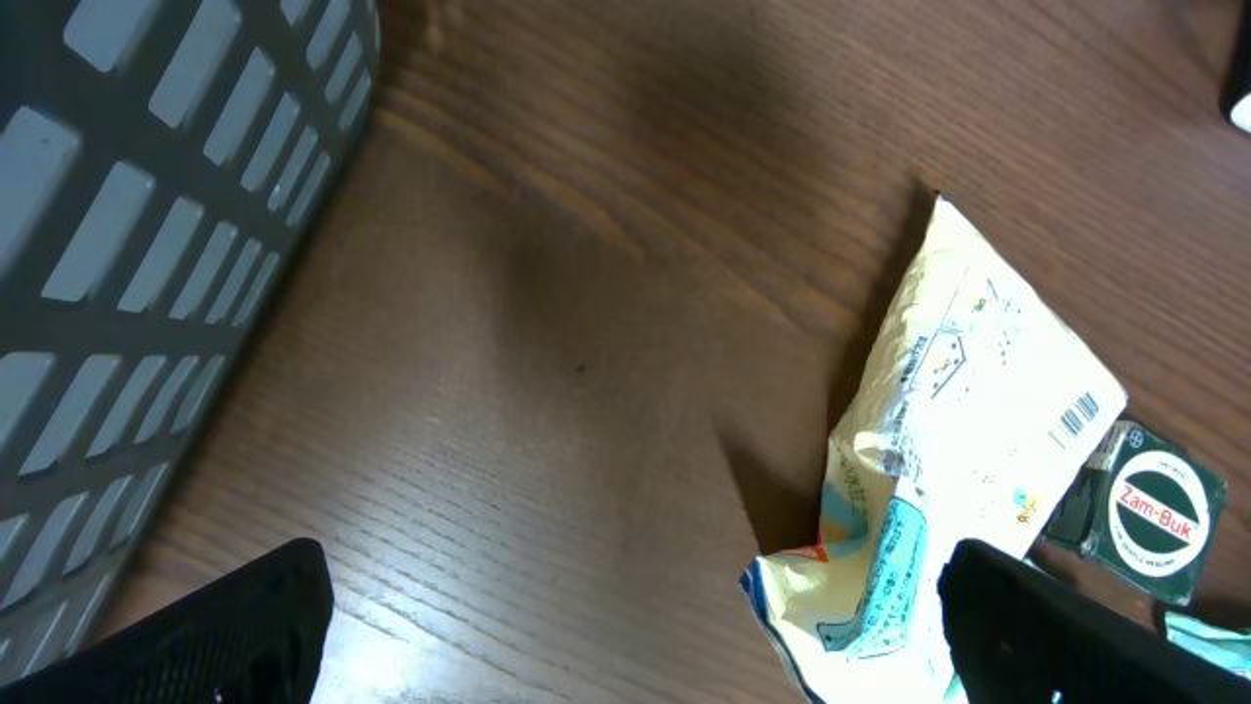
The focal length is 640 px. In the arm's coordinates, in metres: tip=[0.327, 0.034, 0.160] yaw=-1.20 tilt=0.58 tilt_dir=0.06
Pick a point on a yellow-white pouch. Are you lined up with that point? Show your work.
Yellow-white pouch: pixel (988, 403)
Going straight down, the gripper lands at: (546, 471)
Error right in the image ≈ 0.169 m
Error up in the image ≈ 0.029 m
Image right, in the arm's axes = (cos(yaw), sin(yaw)) = (cos(-1.20), sin(-1.20)) = (0.362, -0.932)
Image up, in the arm's axes = (-sin(yaw), cos(yaw)) = (0.932, 0.362)
Move = error right * image right + error up * image up = 0.169 * (0.362, -0.932) + 0.029 * (0.932, 0.362) = (0.088, -0.147) m
New position = tip + move = (0.327, 0.034) + (0.088, -0.147) = (0.415, -0.113) m
Length of the move = sqrt(0.088^2 + (-0.147)^2) = 0.171 m
Lined up (within 0.02 m)? 0.171 >= 0.02, so no
